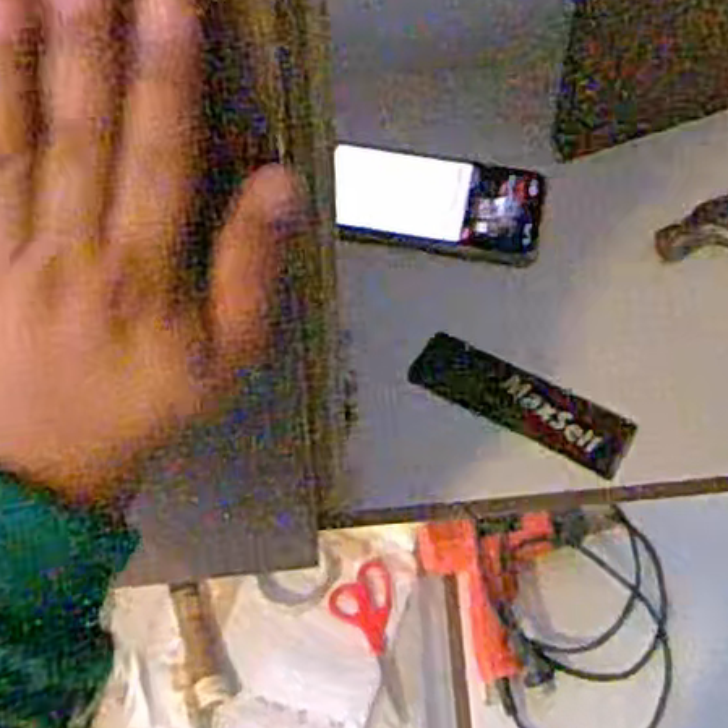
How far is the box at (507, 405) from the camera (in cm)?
63.0
